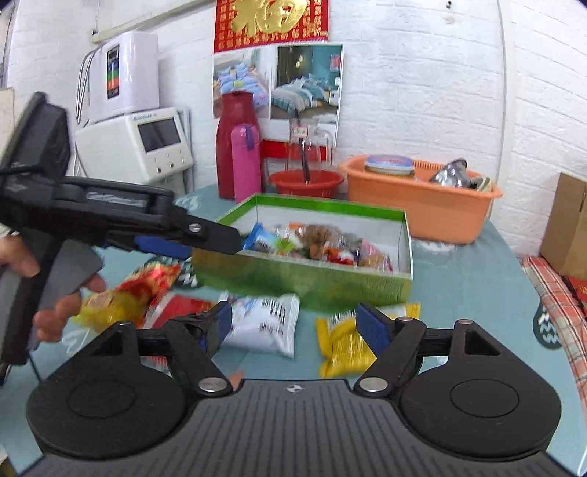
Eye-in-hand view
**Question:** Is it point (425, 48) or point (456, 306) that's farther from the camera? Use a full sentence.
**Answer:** Seen from the camera, of point (425, 48) and point (456, 306) the further one is point (425, 48).

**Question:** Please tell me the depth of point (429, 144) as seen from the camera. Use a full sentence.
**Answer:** The estimated depth of point (429, 144) from the camera is 605 millimeters.

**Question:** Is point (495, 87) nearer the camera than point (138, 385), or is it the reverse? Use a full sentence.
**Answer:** Of point (495, 87) and point (138, 385), the camera is closer to point (138, 385).

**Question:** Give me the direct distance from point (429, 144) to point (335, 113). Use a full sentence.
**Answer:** distance from point (429, 144) to point (335, 113) is roughly 253 millimeters

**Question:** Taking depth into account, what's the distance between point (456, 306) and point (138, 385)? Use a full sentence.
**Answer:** Between point (456, 306) and point (138, 385), the distance is 365 millimeters.

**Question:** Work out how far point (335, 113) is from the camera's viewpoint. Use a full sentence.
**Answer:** Point (335, 113) is at a depth of 637 millimeters.

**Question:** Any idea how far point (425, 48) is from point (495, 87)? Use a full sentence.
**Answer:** The distance separating point (425, 48) and point (495, 87) is roughly 205 millimeters.

